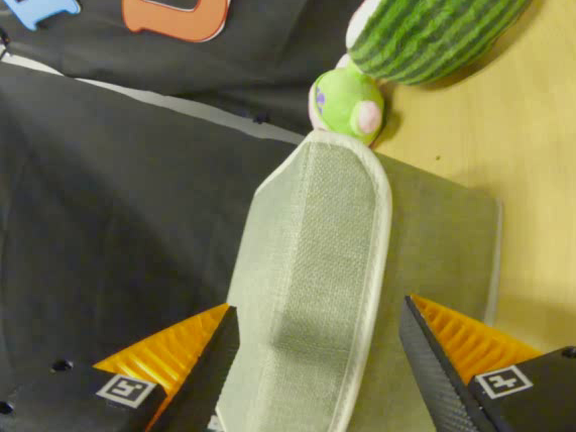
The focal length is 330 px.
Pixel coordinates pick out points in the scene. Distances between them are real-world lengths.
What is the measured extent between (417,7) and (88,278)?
1.191 meters

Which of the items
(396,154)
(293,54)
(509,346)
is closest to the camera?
(509,346)

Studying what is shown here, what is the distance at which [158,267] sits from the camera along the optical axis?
994 millimetres

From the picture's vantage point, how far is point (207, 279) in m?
1.013

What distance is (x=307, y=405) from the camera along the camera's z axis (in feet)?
0.459

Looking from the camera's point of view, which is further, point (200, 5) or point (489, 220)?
point (200, 5)

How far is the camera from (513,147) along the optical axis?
22.7cm

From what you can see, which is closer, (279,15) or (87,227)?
(279,15)

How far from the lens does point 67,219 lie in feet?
3.016

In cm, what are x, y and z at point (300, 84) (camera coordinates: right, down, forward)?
(2.6, -37.6, 75.2)

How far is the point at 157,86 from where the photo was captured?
0.867 m

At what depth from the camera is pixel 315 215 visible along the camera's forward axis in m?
0.155

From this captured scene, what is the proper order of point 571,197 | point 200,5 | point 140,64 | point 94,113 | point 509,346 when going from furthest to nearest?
point 94,113, point 140,64, point 200,5, point 571,197, point 509,346

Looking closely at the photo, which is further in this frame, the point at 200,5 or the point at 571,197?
the point at 200,5

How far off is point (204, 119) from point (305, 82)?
37.2 centimetres

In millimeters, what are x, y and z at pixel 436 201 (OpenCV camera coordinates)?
(89, -8, 182)

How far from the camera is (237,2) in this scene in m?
0.510

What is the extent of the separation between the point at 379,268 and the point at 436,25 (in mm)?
261

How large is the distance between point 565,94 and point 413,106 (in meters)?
0.259

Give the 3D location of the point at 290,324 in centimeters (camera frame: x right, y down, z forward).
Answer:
(0.0, 5.9, 14.6)

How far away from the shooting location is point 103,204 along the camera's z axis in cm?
94.3

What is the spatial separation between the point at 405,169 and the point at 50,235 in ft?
3.817

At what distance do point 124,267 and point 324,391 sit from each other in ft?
3.316
